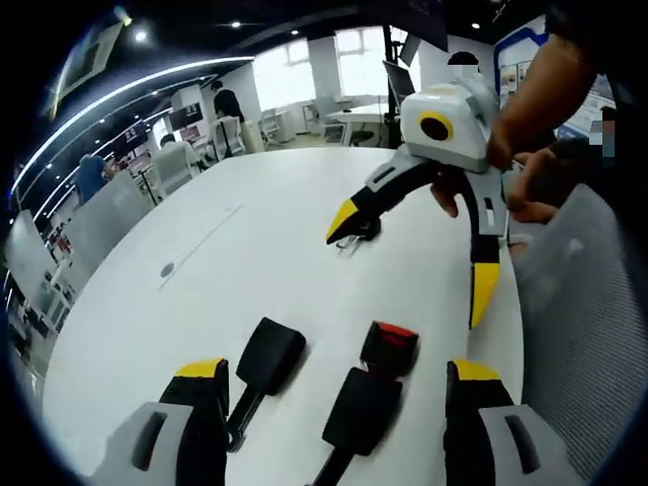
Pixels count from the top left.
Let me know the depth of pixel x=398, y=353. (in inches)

6.9 in

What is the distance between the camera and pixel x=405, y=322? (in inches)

8.9 in

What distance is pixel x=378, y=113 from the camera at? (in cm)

161.7 cm

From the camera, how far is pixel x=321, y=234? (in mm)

358 mm

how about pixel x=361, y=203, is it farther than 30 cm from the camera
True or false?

false

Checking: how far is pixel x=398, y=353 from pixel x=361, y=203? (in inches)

5.7 in

